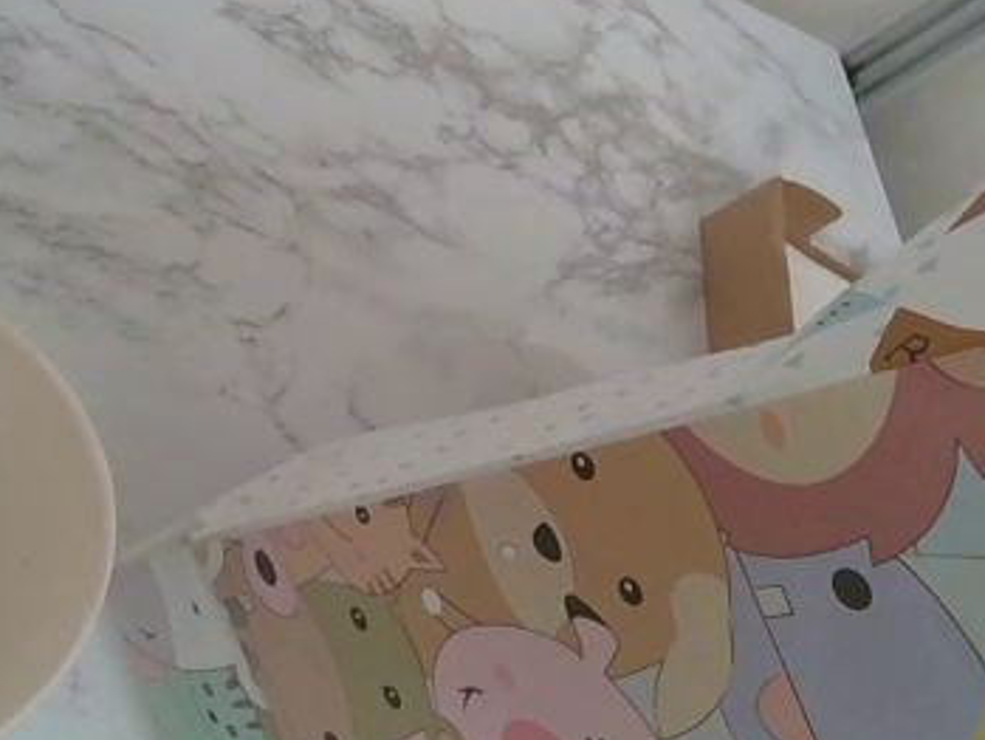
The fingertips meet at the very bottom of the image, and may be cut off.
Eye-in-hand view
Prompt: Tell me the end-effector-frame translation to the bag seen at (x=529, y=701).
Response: right: 1.8 cm, down: 7.8 cm, forward: 7.5 cm

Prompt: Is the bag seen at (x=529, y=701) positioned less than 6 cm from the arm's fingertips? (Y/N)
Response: N

